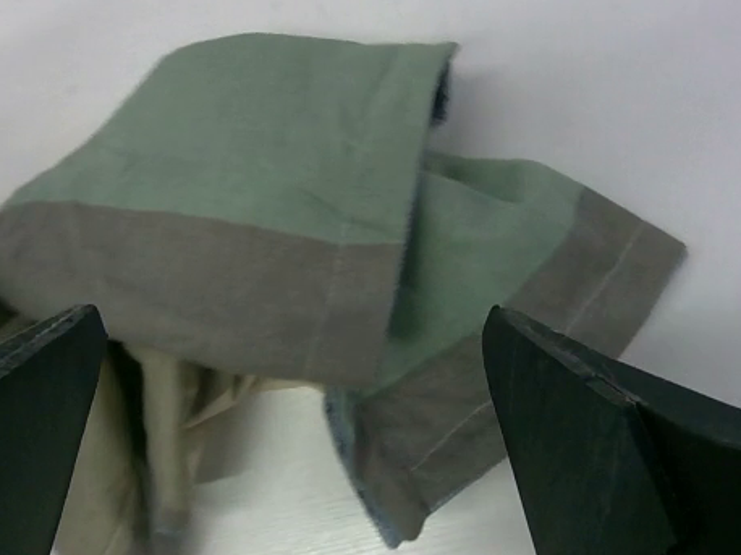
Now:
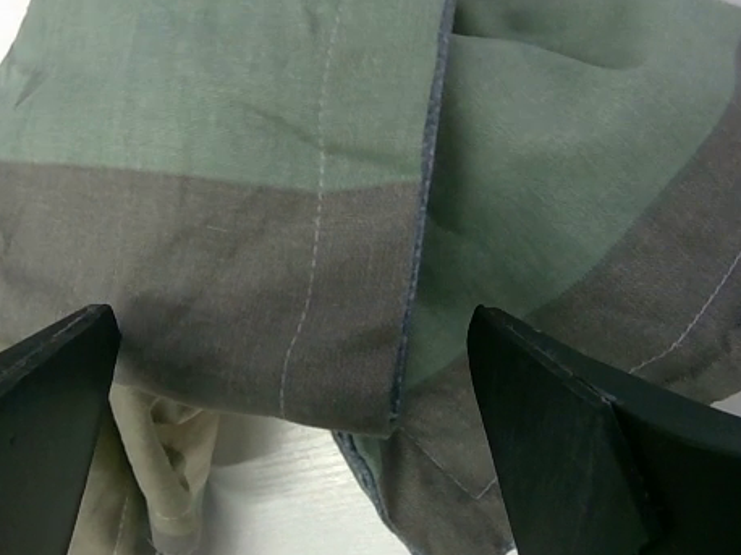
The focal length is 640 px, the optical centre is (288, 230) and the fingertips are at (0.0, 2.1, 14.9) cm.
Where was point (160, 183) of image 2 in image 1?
[236, 230]
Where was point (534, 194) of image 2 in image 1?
[459, 267]
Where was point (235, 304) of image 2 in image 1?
[279, 307]
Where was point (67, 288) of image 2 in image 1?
[155, 292]
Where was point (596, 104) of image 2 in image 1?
[497, 219]
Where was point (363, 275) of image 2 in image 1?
[363, 296]
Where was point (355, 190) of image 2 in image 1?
[363, 245]
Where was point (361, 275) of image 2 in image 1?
[362, 296]
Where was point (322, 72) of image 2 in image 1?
[350, 176]
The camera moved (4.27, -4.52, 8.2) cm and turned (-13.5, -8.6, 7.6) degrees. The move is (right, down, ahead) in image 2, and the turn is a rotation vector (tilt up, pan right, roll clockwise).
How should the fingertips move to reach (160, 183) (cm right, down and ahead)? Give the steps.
Match in image 1: (236, 230)
Lens distortion: small
Corrected for the turn = (236, 230) rotated by (13.5, 8.6, -7.6) degrees = (323, 77)
Disparity in x = 323 - 160 = 163 px
Pixels from centre = 323 - 288 = 35 px
Depth = (focal length * move right - pixels from centre * move ahead) / disparity = (640 * 4.27 - 35 * 8.2) / 163 = (2732.8 - 287) / 163 = 2445.8 / 163 = 15.0 cm
Right of the camera = (x - centre x) * depth / focal length = (160 - 288) * 15.0 / 640 = -3.0 cm
Down from the camera = (y - centre y) * depth / focal length = (183 - 230) * 15.0 / 640 = -1.1 cm
From the fingertips = (right, down, depth) - fingertips = (-3.0, -1.1, 15.0) - (0.0, 2.1, 14.9) = (-3.0, -3.2, 0.1) cm
Between the fingers? no
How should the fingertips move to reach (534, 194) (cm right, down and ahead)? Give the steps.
Match in image 1: (459, 267)
Lens distortion: small
Corrected for the turn = (459, 267) rotated by (13.5, 8.6, -7.6) degrees = (565, 81)
Disparity in y = 81 - 194 = -113 px
Pixels from centre = 81 - 230 = -149 px
Depth = (focal length * move down - pixels from centre * move ahead) / disparity = (640 * (-4.52) - (-149) * 8.2) / (-113) = (-2892.8 - (-1221.8)) / (-113) = -1671 / (-113) = 14.8 cm
Right of the camera = (x - centre x) * depth / focal length = (534 - 288) * 14.8 / 640 = 5.7 cm
Down from the camera = (y - centre y) * depth / focal length = (194 - 230) * 14.8 / 640 = -0.8 cm
From the fingertips = (right, down, depth) - fingertips = (5.7, -0.8, 14.8) - (0.0, 2.1, 14.9) = (5.7, -2.9, -0.1) cm
Between the fingers? no
